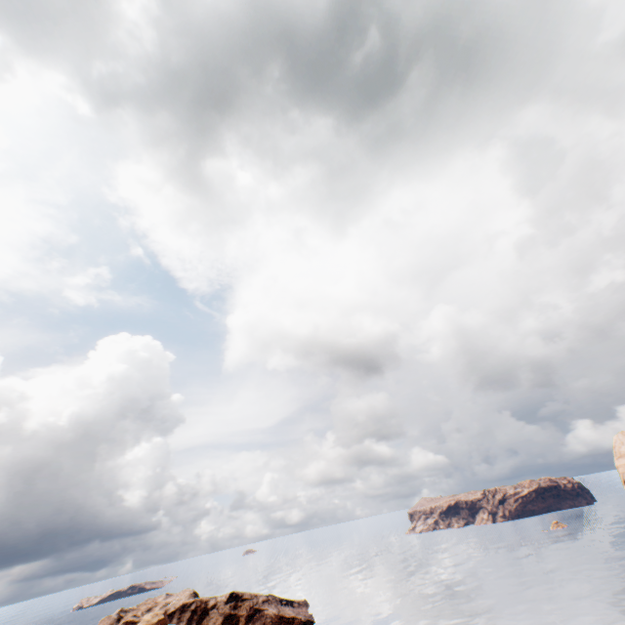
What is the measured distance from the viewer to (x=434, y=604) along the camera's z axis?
73500mm

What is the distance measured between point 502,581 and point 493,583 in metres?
2.32

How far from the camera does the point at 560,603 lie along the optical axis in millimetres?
60594

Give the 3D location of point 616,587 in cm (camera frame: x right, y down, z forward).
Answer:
(6035, 5454, 6200)

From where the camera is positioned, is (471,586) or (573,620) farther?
(471,586)

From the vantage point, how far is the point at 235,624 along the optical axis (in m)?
76.1

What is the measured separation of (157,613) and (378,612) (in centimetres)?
5274

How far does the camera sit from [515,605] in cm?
6344

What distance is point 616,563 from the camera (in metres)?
73.9

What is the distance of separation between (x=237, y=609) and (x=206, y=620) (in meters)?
7.79

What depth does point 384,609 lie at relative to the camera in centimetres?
7650

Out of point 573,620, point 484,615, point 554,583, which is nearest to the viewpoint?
point 573,620

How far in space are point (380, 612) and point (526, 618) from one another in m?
33.3

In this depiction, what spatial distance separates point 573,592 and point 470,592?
22.0m

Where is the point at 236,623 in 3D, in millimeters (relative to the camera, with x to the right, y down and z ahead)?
(-18467, 75893, 76250)

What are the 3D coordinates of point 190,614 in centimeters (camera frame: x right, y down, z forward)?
(-3044, 7568, 7825)

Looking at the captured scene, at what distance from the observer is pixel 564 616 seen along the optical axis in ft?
181

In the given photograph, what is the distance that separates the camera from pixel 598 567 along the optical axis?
7400 centimetres

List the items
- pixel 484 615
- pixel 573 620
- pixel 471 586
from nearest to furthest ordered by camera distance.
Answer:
pixel 573 620 → pixel 484 615 → pixel 471 586

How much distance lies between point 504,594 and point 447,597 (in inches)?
514

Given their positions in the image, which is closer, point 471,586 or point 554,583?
point 554,583

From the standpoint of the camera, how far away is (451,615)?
65250 mm

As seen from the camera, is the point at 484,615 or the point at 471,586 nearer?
the point at 484,615
